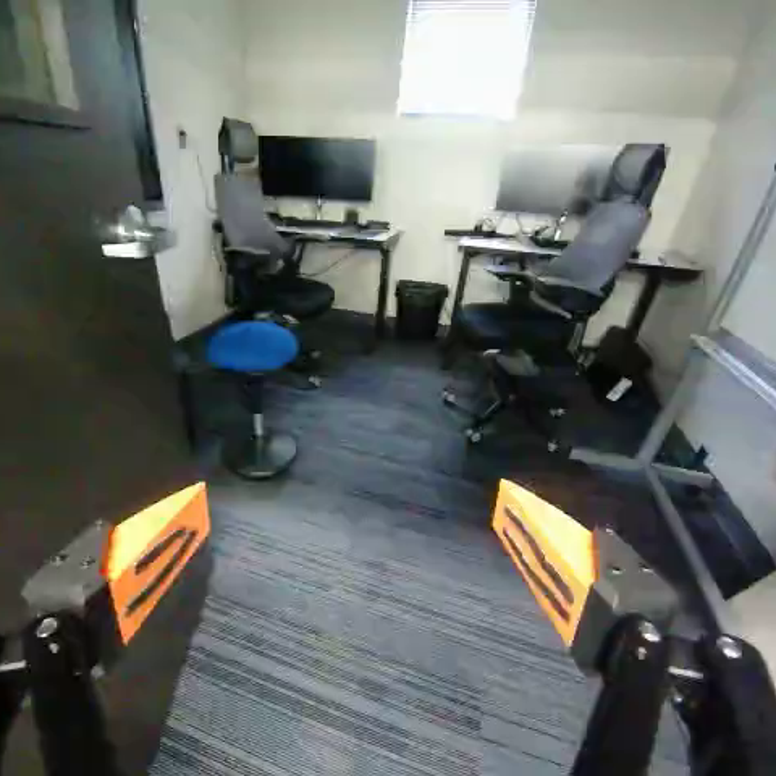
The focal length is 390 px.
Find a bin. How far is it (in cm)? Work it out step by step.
Position in the image: (421, 306)
Opposite edges: (417, 339), (422, 281)
Span in the image = √((422 − 417)² + (339 − 281)²) = 58 px
Real span ≈ 41.2 cm
Distance from the camera = focal length × real span ÷ span in the image = 390 × 41.2 ÷ 58 = 277.0 cm
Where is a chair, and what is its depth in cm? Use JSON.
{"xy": [248, 219], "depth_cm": 202.3}
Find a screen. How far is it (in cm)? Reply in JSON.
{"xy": [316, 167], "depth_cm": 257.6}
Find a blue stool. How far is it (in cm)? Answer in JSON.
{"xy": [251, 346], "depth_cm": 134.6}
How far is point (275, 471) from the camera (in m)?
1.522
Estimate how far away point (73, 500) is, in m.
0.543
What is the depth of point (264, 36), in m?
2.486
